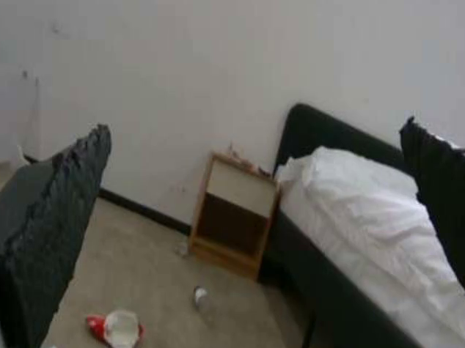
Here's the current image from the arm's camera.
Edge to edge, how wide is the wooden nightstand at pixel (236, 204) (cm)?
roughly 41 cm

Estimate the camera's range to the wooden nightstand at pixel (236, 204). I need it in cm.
Depth: 194 cm.

